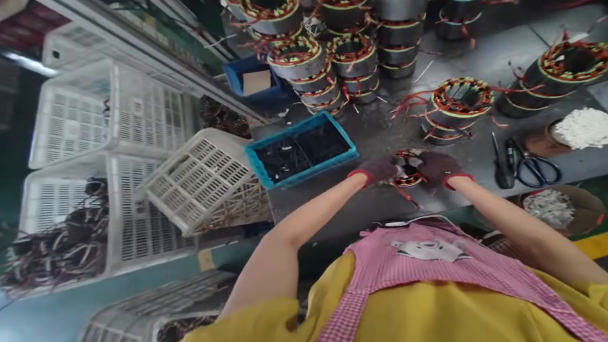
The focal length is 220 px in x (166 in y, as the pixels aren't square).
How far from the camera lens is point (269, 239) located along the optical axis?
0.351m

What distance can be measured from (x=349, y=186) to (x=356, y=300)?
0.238 metres

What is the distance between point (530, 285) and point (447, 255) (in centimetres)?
10.2

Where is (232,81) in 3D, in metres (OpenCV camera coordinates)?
(-0.210, -0.369, 0.730)

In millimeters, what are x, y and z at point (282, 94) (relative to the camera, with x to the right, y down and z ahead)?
(-60, -310, 682)

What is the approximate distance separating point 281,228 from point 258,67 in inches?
27.05

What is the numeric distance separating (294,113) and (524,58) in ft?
2.381

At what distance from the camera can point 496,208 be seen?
0.301m

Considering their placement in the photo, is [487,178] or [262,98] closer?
[487,178]

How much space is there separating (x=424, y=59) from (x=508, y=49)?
246mm

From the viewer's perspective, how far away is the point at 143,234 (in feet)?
3.639

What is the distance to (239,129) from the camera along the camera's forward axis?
4.285ft

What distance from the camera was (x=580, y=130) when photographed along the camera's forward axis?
12.13 inches

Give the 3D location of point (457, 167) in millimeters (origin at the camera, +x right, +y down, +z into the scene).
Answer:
(335, -9, 417)

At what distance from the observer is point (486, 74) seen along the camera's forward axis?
531 millimetres

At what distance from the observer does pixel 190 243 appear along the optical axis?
124.2 cm

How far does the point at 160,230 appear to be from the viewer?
117.0 centimetres

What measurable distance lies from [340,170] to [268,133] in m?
0.313

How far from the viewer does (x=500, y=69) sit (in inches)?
20.03
